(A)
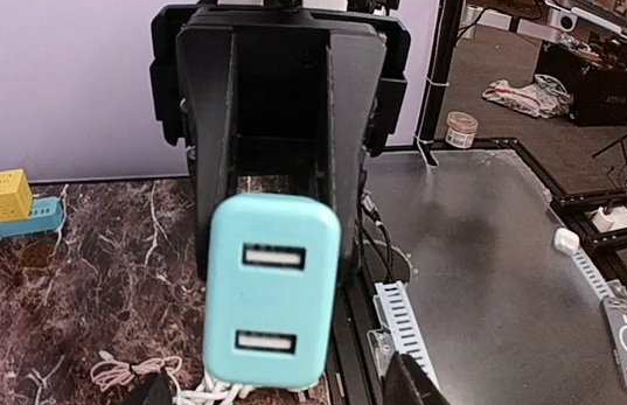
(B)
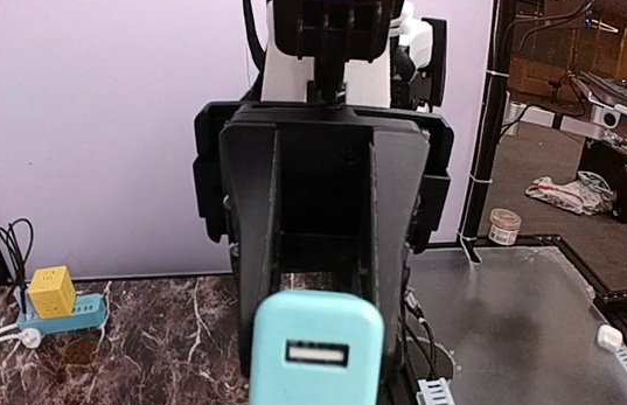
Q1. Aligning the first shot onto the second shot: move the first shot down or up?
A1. Down

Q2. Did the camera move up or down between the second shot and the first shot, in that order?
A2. Down

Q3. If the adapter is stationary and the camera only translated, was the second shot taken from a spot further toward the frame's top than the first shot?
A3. Yes

